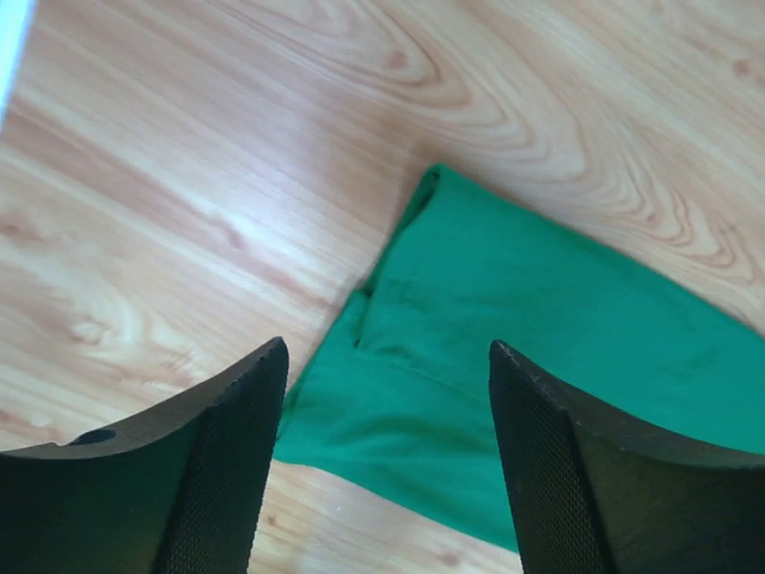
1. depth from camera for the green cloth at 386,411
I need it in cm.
27.2 cm
